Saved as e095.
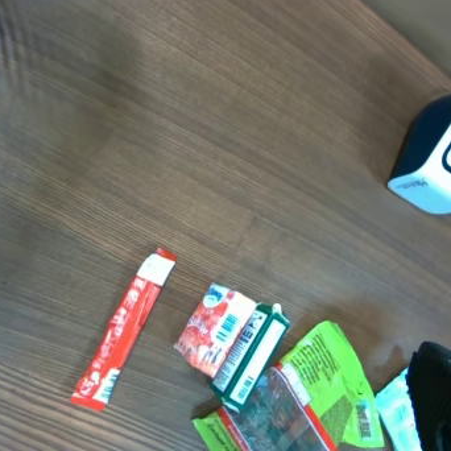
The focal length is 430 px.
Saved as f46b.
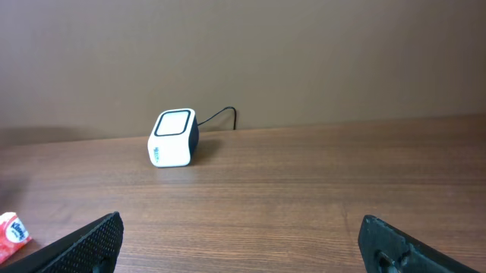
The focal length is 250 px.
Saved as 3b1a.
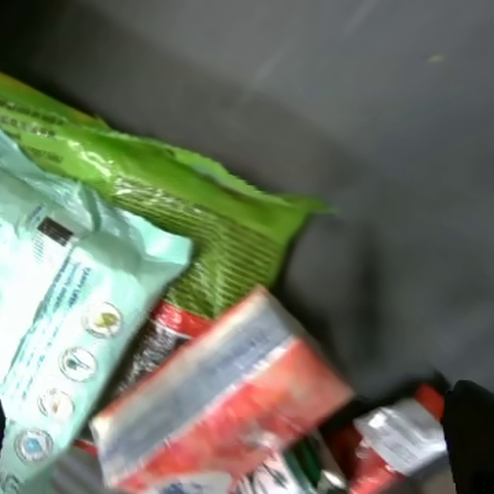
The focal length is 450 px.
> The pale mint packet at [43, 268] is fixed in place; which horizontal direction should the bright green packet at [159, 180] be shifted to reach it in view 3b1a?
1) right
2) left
2)
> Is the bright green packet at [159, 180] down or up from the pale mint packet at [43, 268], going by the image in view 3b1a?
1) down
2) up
2)
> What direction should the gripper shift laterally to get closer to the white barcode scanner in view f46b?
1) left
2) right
1)
